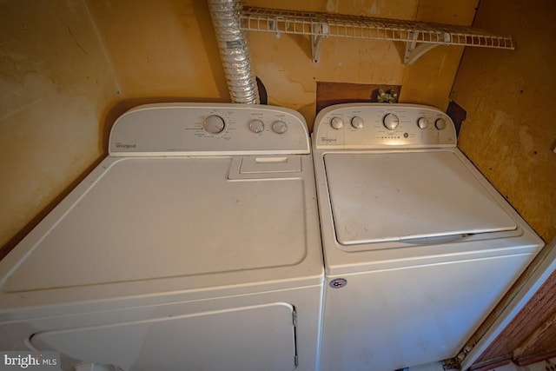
Query: What depth would a depth sensor at the camera report for the white appliance top at (400,187)?
Result: 0.879m
Query: Which would the camera see as farther away: the control panel at (209,129) or the washer lid at (407,198)?
Result: the control panel
Query: Does the shelf bracket at (420,48) or the spot at pixel (87,294) sit farther from the camera?
Result: the shelf bracket at (420,48)
Query: What distance separates the spot at pixel (126,263) from the camera?
Result: 0.651m
